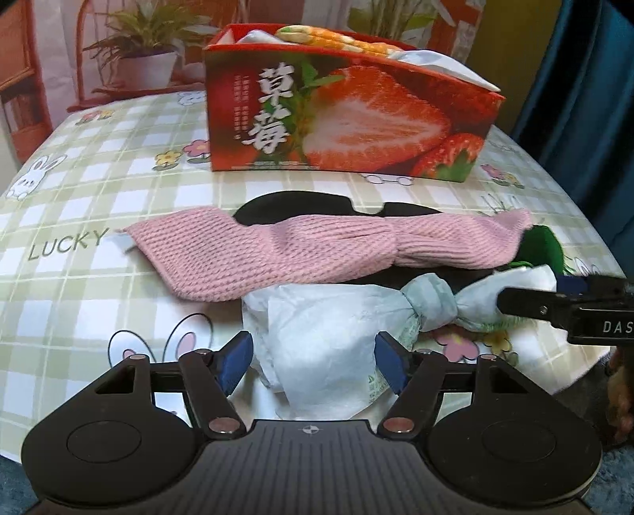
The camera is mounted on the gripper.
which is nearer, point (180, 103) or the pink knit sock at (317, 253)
pink knit sock at (317, 253)
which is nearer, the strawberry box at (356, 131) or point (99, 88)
strawberry box at (356, 131)
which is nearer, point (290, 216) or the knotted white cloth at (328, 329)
knotted white cloth at (328, 329)
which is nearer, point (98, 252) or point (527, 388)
point (527, 388)
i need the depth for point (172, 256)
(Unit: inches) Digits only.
6.9
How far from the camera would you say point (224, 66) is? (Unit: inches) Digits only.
7.4
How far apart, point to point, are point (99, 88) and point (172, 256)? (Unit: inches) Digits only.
25.5
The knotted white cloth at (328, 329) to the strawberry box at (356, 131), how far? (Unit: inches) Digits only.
7.9
